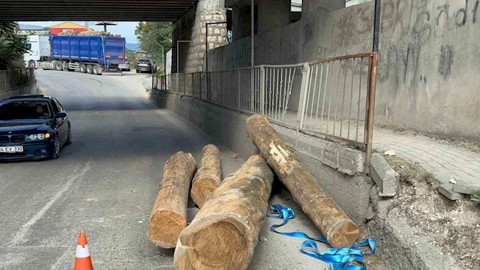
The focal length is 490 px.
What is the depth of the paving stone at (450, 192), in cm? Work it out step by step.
Endpoints: (440, 184), (459, 199)
Real size ≈ 22.0 cm
Size in pixels = √((459 − 440)² + (199 − 184)²) = 24 px
Distance = focal length × real size / size in pixels = 490 × 22.0 / 24 = 449.2 cm
